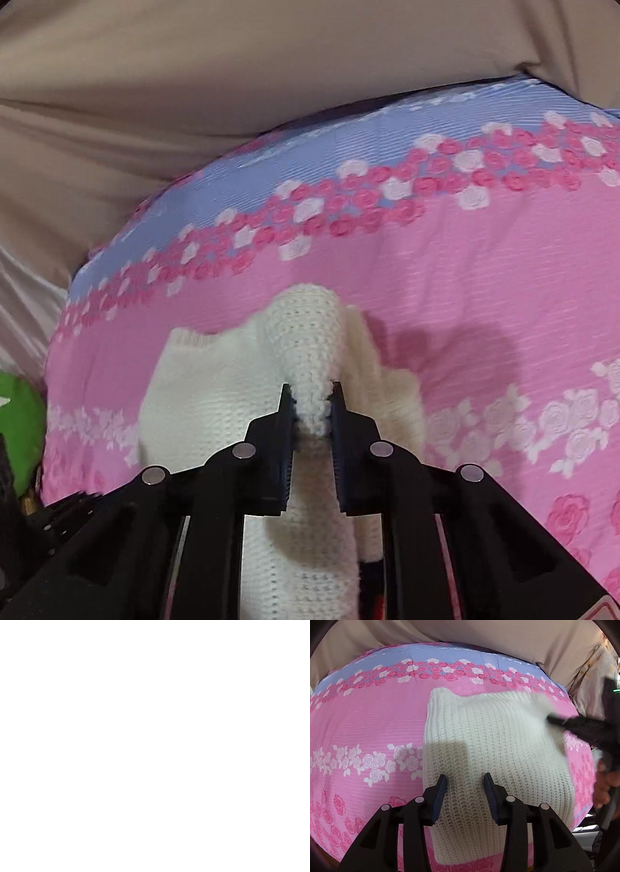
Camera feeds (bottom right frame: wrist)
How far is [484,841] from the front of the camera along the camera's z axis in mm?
108

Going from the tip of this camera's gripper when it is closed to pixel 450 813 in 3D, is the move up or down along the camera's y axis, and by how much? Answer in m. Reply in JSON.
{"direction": "down", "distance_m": 0.036}

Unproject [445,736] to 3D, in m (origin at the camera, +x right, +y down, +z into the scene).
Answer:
(-0.023, -0.014, 0.143)

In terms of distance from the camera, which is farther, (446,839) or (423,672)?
(423,672)

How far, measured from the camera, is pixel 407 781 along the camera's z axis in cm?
15.0

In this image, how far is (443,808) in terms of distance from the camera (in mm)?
114

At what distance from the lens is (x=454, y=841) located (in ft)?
0.35

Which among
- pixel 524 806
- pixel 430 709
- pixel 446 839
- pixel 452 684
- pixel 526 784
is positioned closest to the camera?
pixel 524 806

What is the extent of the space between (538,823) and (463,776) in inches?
3.60

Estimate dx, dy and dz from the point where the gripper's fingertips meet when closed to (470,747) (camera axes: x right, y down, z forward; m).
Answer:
(0.008, -0.035, 0.011)

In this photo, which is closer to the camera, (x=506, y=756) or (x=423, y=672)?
(x=506, y=756)

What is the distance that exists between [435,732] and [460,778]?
0.06 metres

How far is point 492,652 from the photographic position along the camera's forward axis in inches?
14.23

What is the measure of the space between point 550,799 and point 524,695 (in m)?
0.21

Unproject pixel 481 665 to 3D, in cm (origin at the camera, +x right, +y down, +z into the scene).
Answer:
(5.2, -24.7, 29.1)

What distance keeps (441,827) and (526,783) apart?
11.6cm

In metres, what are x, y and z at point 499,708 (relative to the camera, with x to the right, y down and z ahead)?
(0.057, -0.064, 0.178)

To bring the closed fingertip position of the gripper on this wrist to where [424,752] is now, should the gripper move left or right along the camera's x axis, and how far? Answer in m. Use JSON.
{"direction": "left", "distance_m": 0.049}

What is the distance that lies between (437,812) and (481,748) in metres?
0.09

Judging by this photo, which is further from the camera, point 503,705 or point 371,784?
point 503,705

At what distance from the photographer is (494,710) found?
17.3 cm

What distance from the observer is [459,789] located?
0.12 metres

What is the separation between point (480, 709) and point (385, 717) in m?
0.16

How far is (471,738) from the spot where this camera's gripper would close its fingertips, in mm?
49

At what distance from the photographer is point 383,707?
171mm

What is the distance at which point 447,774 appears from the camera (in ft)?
0.42

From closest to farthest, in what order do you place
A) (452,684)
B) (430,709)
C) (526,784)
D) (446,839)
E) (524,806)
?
1. (524,806)
2. (446,839)
3. (526,784)
4. (430,709)
5. (452,684)
